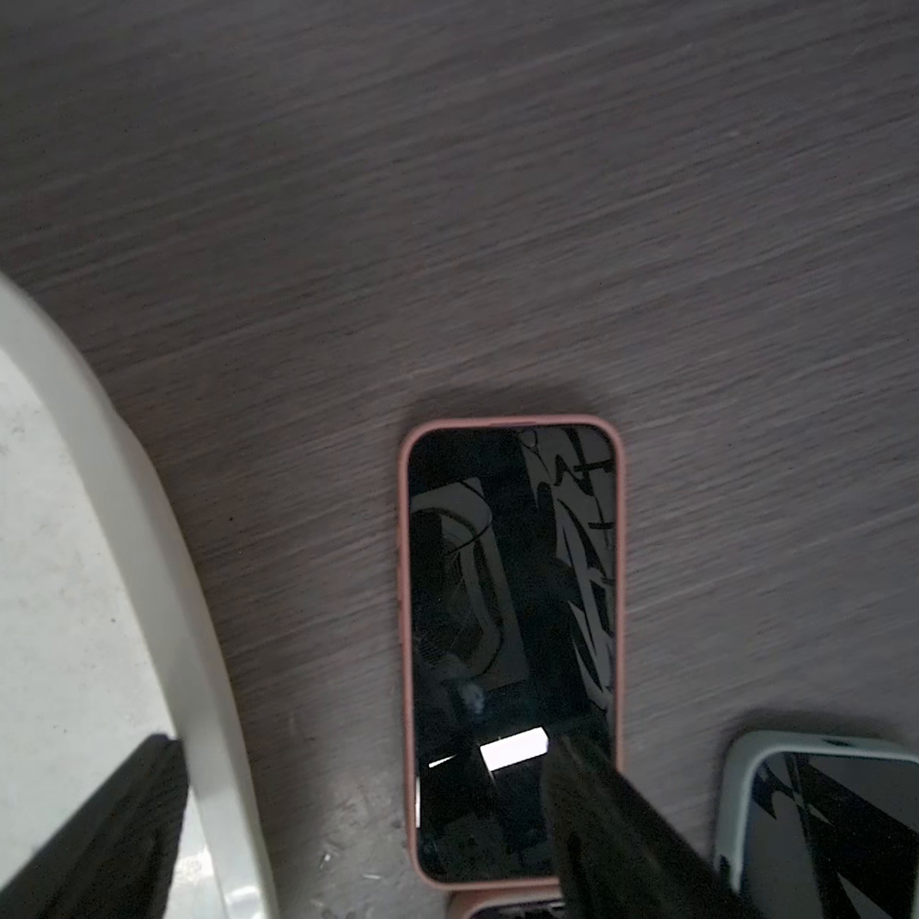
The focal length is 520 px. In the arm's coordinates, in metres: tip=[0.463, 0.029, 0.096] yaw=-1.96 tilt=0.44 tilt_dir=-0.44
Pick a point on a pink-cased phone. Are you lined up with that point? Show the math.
Pink-cased phone: at (526, 419)
Going straight down, the gripper lands at: (381, 615)
Error right in the picture: about 0.047 m
Error up in the picture: about 0.062 m
Picture right, in the arm's axes = (cos(yaw), sin(yaw)) = (cos(-1.96), sin(-1.96)) = (-0.379, -0.925)
Picture up, in the arm's axes = (-sin(yaw), cos(yaw)) = (0.925, -0.379)
Move = error right * picture right + error up * picture up = 0.047 * (-0.379, -0.925) + 0.062 * (0.925, -0.379) = (0.040, -0.067) m
Goal = tip + move = (0.463, 0.029) + (0.040, -0.067) = (0.503, -0.038) m
Length of the move = sqrt(0.040^2 + (-0.067)^2) = 0.078 m
Lined up (within 0.02 m)? 0.078 >= 0.02, so no
